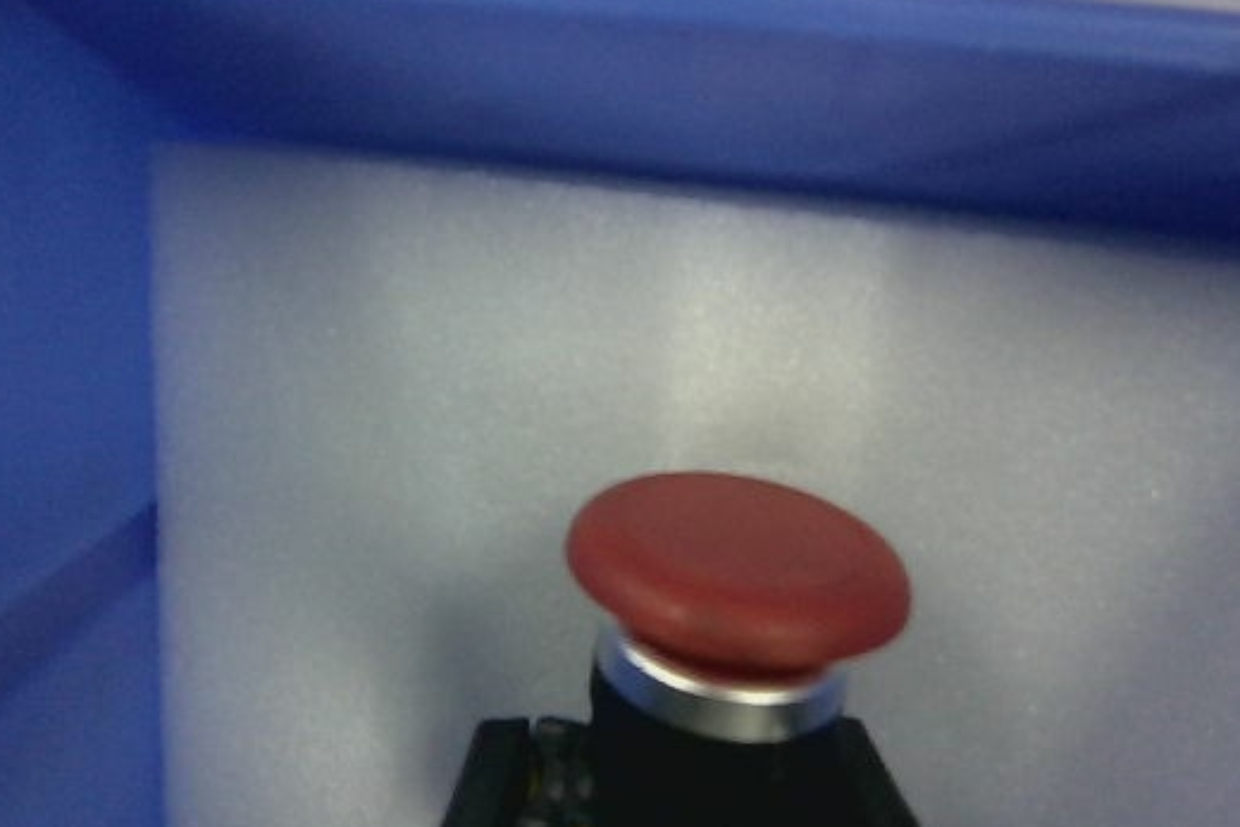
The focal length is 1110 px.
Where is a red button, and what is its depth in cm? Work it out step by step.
Location: (747, 577)
Endpoints: (575, 575), (904, 575)
Apparent span = 904 - 575 = 329 px
True span ≈ 4.0 cm
Depth = focal length · true span / apparent span = 1110 · 4.0 / 329 = 13.5 cm
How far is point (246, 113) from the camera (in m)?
0.140
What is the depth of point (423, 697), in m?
0.167
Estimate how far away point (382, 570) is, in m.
0.162
